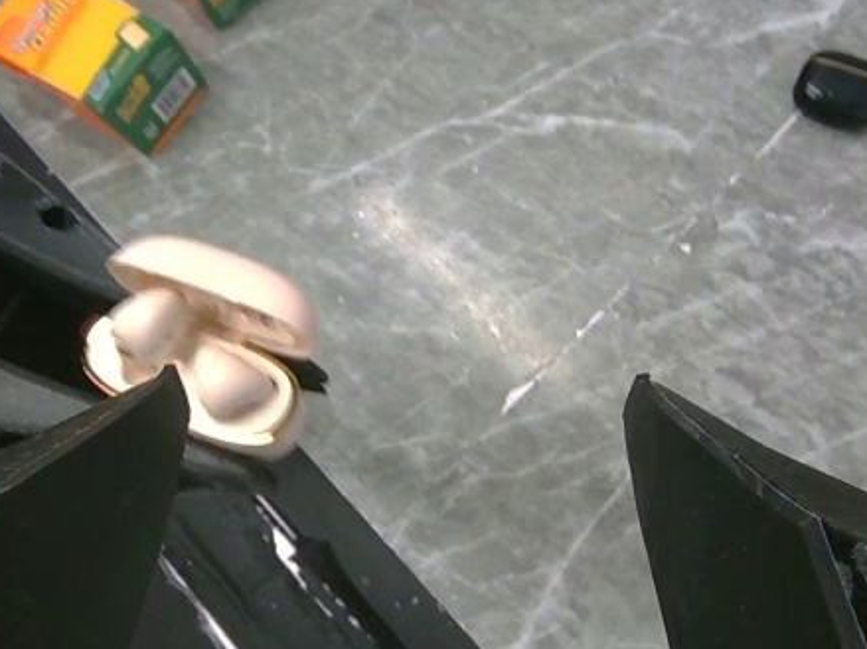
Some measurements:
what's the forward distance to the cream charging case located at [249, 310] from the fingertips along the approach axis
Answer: around 3.0 cm
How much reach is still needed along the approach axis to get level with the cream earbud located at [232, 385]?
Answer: around 1.7 cm
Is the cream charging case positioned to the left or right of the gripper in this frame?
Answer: left
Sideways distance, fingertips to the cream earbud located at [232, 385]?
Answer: left 4.0 cm
